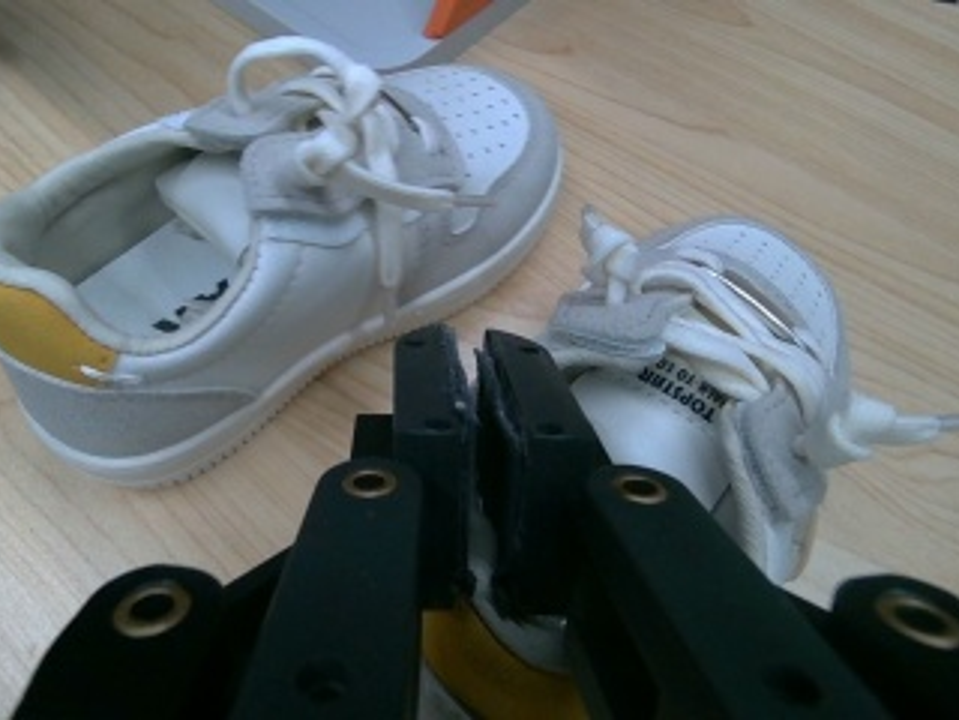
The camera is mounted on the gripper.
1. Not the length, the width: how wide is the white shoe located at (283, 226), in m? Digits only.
0.065
